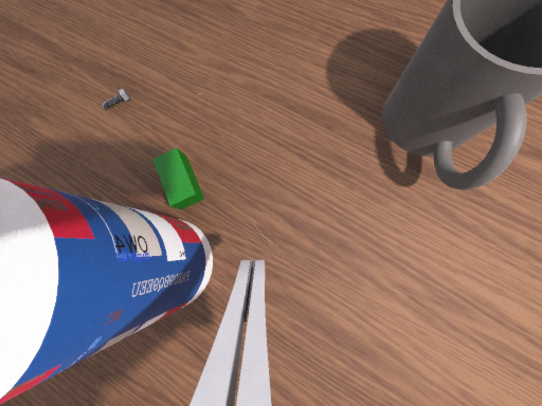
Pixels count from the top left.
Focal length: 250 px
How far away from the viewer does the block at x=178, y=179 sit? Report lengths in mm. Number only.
184
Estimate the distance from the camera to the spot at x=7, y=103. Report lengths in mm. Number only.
237
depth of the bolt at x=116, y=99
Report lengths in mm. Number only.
217
